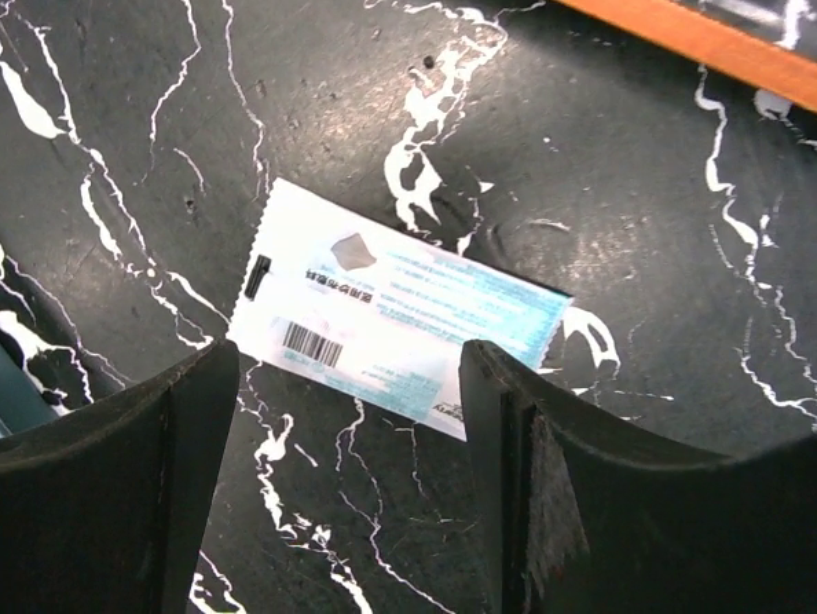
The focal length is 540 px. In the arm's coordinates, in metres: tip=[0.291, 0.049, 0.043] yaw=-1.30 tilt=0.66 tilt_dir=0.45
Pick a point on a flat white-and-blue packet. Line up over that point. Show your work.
Flat white-and-blue packet: at (398, 309)
Spot straight below the gripper: (363, 319)
Error right in the image: about 0.012 m
Error up in the image: about 0.004 m
Image right, in the arm's axes = (cos(yaw), sin(yaw)) = (cos(-1.30), sin(-1.30)) = (0.267, -0.964)
Image up, in the arm's axes = (-sin(yaw), cos(yaw)) = (0.964, 0.267)
Move = error right * image right + error up * image up = 0.012 * (0.267, -0.964) + 0.004 * (0.964, 0.267) = (0.007, -0.011) m
Target = tip + move = (0.291, 0.049) + (0.007, -0.011) = (0.298, 0.038) m
Length of the move = sqrt(0.007^2 + (-0.011)^2) = 0.013 m
Lined up to begin with (within 0.02 m)? 0.013 < 0.02, so yes
